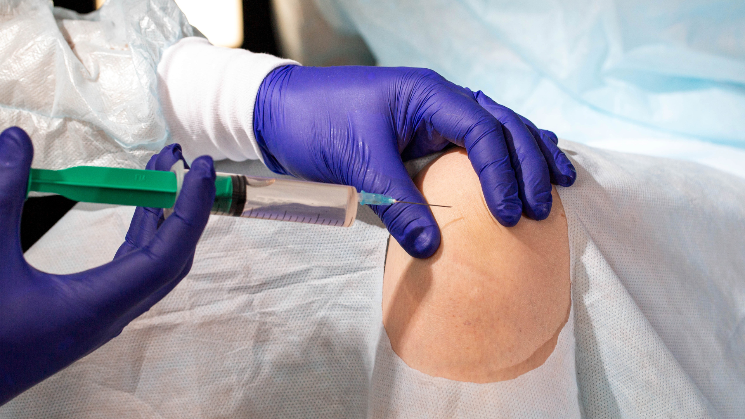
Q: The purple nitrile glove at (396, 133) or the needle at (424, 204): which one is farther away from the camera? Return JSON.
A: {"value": "purple nitrile glove"}
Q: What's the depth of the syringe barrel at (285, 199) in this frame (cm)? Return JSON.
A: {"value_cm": 25.5}
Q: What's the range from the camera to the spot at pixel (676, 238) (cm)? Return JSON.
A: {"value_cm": 31.1}
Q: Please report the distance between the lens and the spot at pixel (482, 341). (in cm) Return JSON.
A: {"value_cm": 25.5}
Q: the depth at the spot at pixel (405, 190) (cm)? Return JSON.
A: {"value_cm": 29.1}
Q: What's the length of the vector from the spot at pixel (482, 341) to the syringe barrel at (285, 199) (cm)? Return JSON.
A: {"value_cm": 12.0}
